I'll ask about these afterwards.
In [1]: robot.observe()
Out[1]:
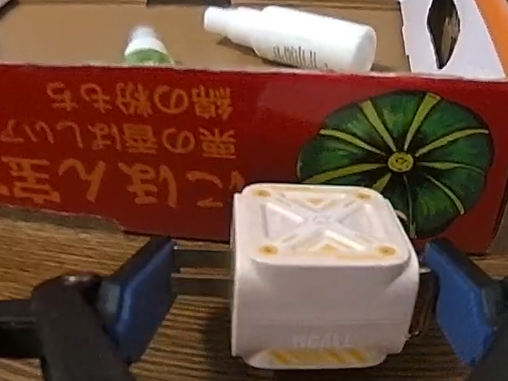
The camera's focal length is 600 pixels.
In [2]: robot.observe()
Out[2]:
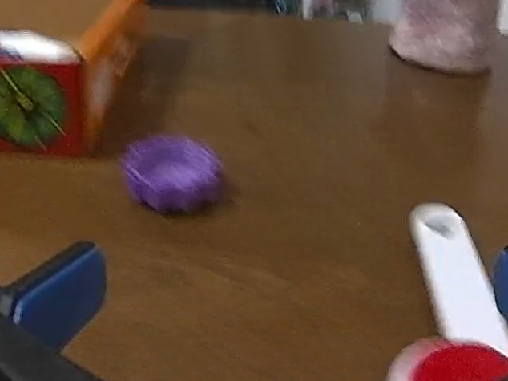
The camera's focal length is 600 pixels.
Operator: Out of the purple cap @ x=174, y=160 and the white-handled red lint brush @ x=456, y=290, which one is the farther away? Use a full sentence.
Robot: Comparing how far the purple cap @ x=174, y=160 and the white-handled red lint brush @ x=456, y=290 are from the camera, the farther is the purple cap.
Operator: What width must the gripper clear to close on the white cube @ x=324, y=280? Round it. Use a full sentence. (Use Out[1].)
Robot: For the white cube @ x=324, y=280, the width is 4 cm.
